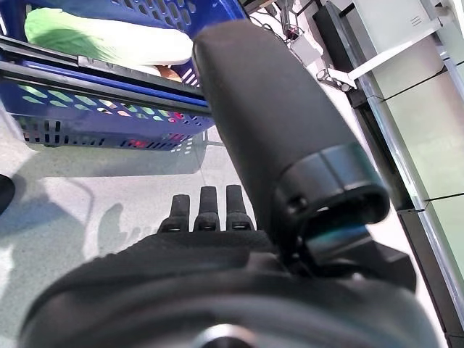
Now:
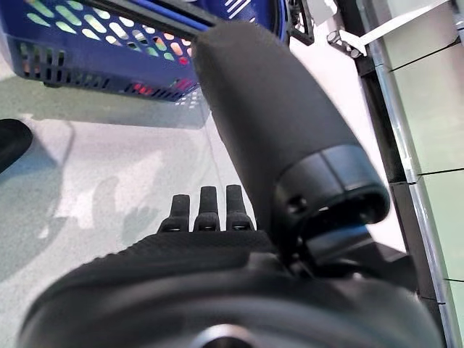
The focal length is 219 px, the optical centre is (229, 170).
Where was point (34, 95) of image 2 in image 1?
[34, 156]
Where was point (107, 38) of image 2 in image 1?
[98, 108]
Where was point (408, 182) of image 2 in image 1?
[416, 209]
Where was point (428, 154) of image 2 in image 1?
[432, 177]
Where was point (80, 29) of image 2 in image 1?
[72, 104]
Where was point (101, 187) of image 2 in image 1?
[95, 241]
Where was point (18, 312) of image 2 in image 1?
out of view
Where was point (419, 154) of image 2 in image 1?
[423, 179]
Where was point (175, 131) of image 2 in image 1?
[171, 178]
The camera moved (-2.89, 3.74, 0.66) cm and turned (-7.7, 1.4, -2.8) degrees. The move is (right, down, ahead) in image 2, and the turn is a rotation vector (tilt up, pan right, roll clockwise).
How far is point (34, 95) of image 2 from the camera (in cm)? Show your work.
Same point in image 1: (34, 156)
Lens distortion: small
With the camera's turn undone = (34, 156) rotated by (7.7, -1.4, 2.8) degrees = (22, 115)
Shift in y = 115 - 95 = 20 px
Pixels from centre = 115 - 170 = -55 px
Depth = (focal length * move down - pixels from centre * move ahead) / shift = (219 * 3.74 - (-55) * 0.66) / 20 = (819.06 - (-36.3)) / 20 = 855.36 / 20 = 42.8 cm
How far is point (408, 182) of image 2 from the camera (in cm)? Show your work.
Same point in image 1: (416, 209)
Lens distortion: small
With the camera's turn undone = (416, 209) rotated by (7.7, -1.4, 2.8) degrees = (403, 187)
Shift in x = 403 - 408 = -5 px, too small to triangulate
Depth by eye ~ 164.6 cm
